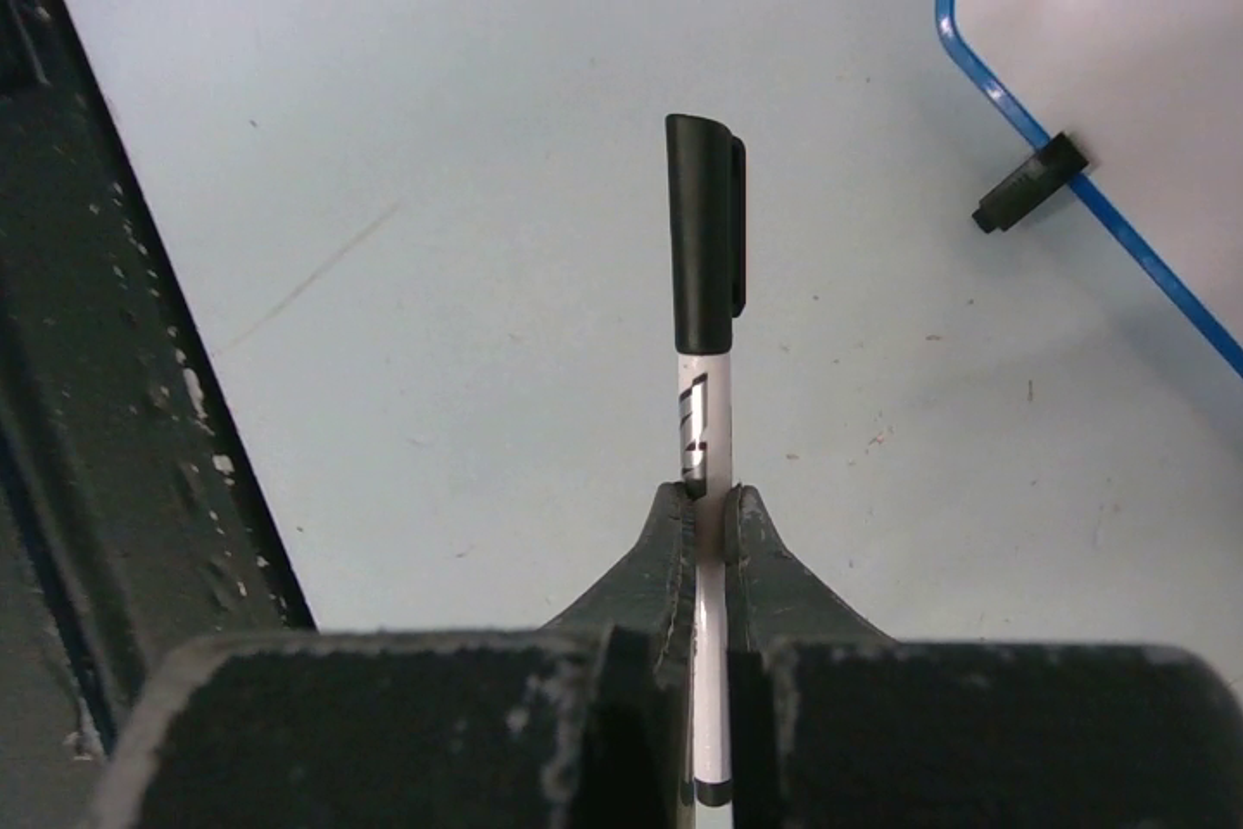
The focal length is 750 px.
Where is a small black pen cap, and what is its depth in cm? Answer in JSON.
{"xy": [703, 147], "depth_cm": 12.7}
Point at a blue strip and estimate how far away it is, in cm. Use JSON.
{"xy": [952, 42], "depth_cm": 23.1}
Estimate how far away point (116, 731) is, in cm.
22.0
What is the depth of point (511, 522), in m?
0.237
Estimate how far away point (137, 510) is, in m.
0.226
